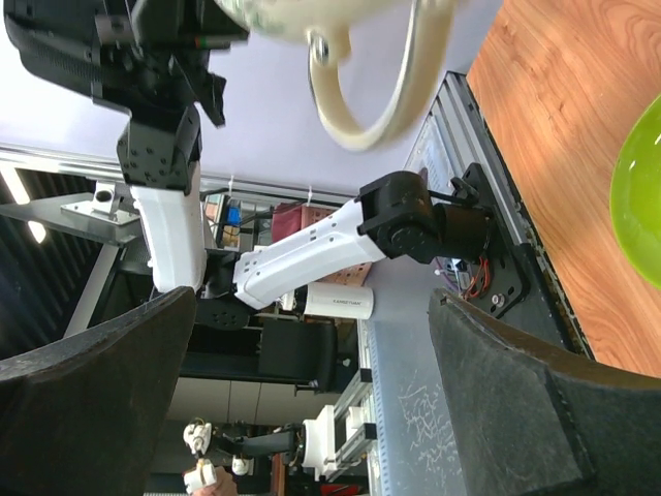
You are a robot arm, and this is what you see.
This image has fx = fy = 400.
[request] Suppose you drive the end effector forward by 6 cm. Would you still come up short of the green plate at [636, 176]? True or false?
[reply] true
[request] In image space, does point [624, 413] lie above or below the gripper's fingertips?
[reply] below
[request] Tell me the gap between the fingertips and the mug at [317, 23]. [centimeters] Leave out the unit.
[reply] 10.9
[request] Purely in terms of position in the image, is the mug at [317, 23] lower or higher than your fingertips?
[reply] higher
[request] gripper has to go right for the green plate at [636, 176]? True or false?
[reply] true
